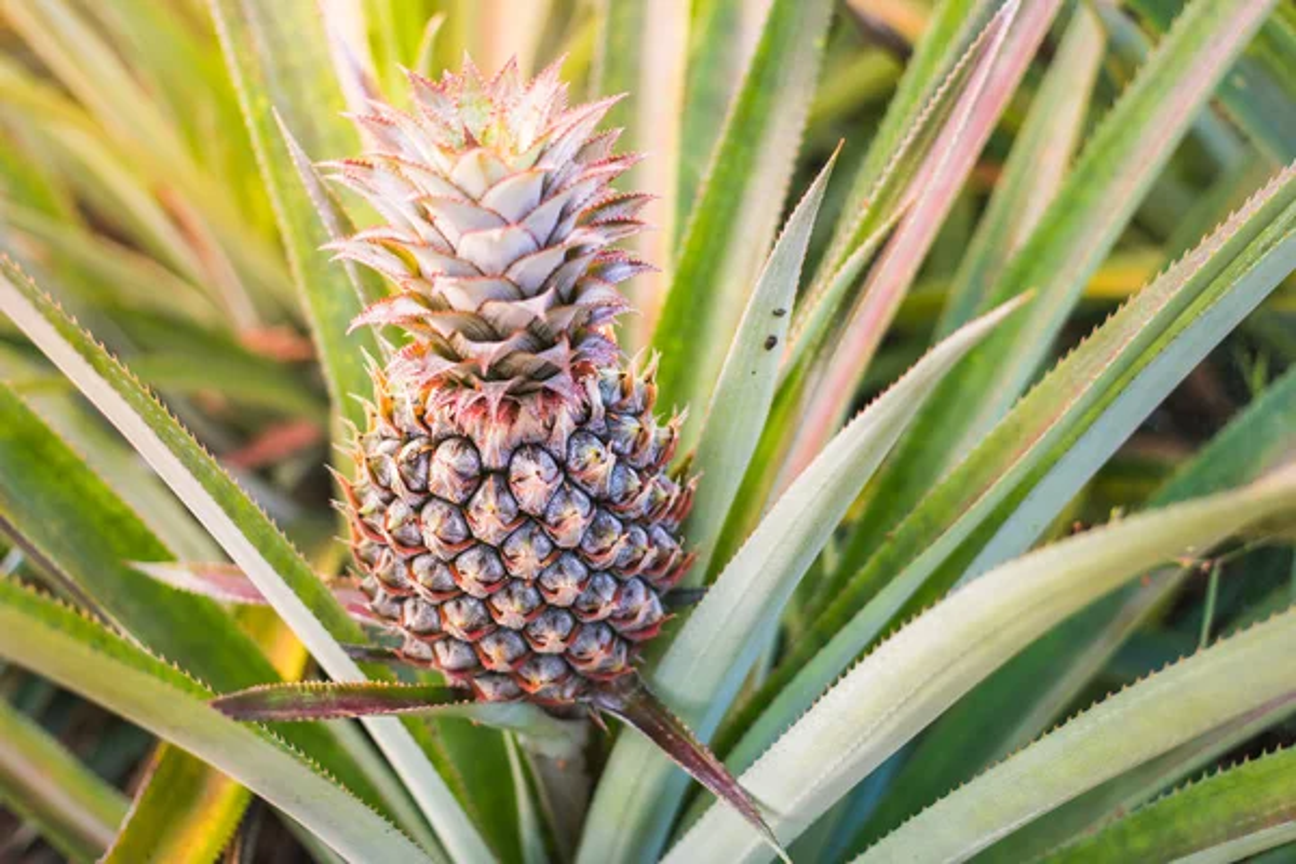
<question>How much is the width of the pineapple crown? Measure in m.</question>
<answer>0.094</answer>
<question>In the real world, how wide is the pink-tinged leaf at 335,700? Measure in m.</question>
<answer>0.010</answer>
